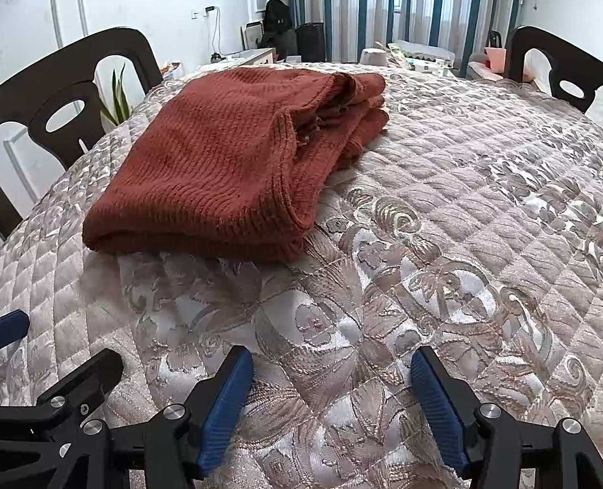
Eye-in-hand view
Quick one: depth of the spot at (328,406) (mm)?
90 mm
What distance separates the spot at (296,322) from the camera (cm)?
11.5 cm
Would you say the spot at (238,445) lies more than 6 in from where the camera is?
No
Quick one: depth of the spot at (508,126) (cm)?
25.4 cm
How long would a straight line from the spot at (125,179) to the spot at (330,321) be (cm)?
14.0 cm
